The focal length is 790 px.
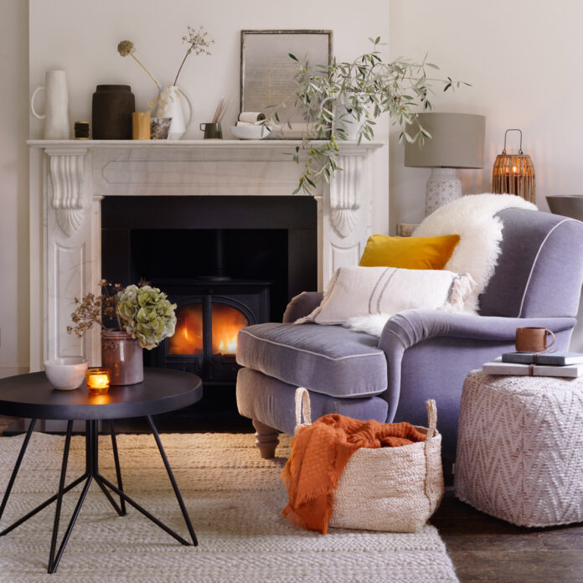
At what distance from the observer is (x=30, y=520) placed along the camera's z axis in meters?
2.35

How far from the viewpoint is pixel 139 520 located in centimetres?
234

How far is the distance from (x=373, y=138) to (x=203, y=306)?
1190 millimetres

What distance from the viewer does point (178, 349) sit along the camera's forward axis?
412 cm

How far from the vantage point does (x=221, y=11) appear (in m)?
4.03

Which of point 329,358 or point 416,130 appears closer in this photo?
point 329,358

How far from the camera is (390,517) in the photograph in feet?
7.29

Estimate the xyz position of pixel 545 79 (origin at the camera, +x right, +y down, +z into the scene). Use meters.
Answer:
(1.34, -1.11, 4.17)

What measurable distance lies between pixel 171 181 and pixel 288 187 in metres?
0.60

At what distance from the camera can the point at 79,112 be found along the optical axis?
406 centimetres

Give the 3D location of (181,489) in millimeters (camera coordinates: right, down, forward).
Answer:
(-367, 660, 2643)

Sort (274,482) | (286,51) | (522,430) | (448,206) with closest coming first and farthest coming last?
(522,430), (274,482), (448,206), (286,51)

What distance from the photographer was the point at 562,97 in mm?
4164

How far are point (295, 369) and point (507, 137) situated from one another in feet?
7.22

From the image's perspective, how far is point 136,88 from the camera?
404 centimetres

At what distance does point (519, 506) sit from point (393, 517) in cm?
37

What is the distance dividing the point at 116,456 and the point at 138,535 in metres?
0.25

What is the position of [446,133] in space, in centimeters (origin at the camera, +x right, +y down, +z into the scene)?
(75, -76, 384)

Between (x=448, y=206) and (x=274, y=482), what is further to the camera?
(x=448, y=206)

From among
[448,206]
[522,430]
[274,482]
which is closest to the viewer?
[522,430]

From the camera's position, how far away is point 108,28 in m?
4.03

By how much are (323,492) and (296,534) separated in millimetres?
148

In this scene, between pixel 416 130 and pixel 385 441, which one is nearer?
pixel 385 441
